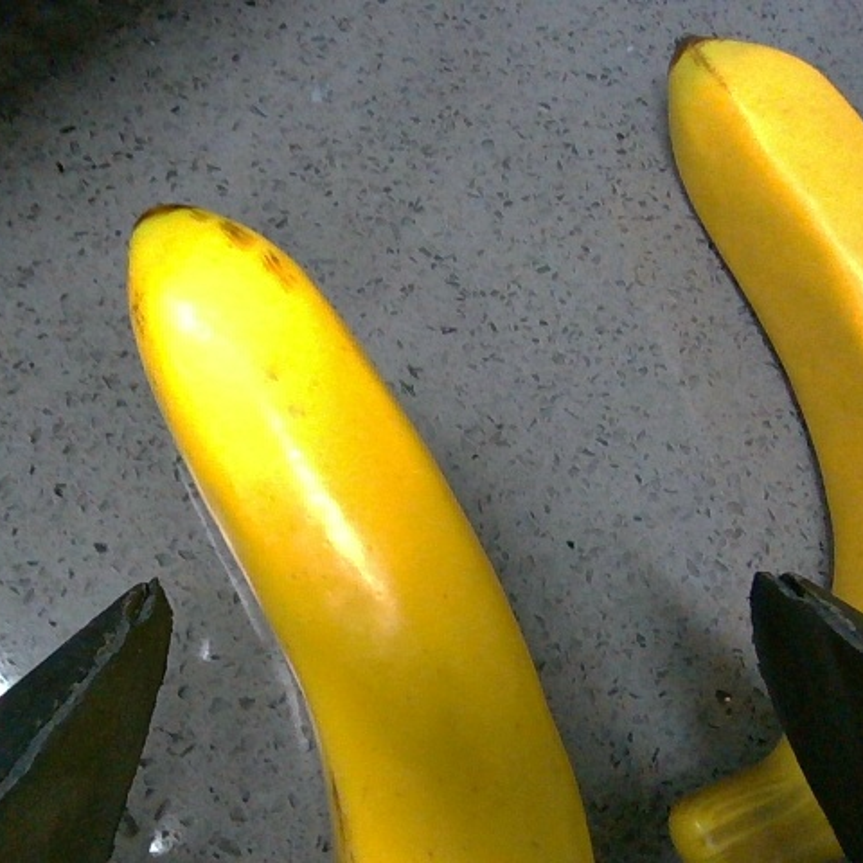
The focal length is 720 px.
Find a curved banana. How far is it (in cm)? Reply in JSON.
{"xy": [337, 513], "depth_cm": 10.9}
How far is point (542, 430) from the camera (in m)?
0.161
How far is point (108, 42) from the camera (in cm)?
17.0
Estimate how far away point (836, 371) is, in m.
0.154
